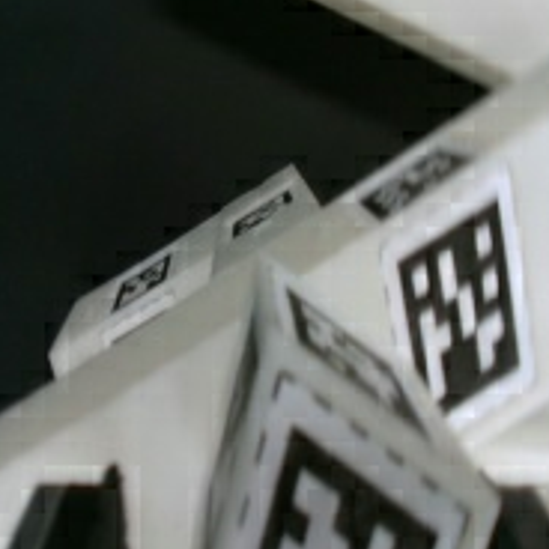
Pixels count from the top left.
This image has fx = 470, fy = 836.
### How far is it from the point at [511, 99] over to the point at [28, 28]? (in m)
It's about 0.159 meters.

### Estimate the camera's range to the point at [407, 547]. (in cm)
I'd say 6.1 centimeters.

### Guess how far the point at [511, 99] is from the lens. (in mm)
It's about 104 millimeters away.

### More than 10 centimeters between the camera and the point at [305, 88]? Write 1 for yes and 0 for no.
1

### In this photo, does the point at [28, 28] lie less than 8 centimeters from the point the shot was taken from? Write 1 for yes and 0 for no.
0

